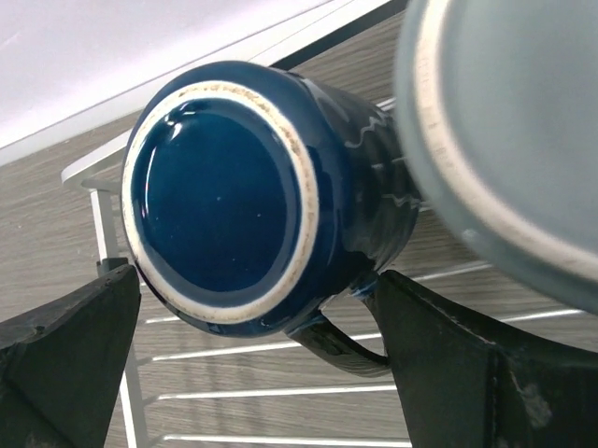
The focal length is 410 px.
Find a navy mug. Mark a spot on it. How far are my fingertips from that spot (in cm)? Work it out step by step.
Where the fingertips would meet: at (255, 278), depth ~ 14.9 cm
Navy mug: at (270, 198), depth ~ 10.0 cm
Ahead = object depth - fingertip depth = 10.0 - 14.9 = -4.9 cm
Right of the fingertips ~ 0.5 cm
Down from the fingertips ~ -2.6 cm
Straight-line distance = sqrt(ahead**2 + right**2 + down**2) = sqrt((-4.9)**2 + 0.5**2 + (-2.6)**2) = 5.6 cm
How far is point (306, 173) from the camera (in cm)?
9.2
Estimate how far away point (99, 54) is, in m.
0.293
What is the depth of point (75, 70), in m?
0.314
